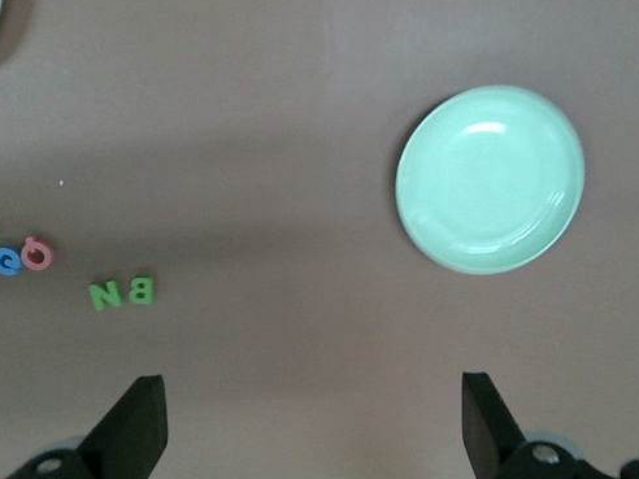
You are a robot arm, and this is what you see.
| the mint green plate width across | 200mm. |
| depth to the mint green plate | 547mm. |
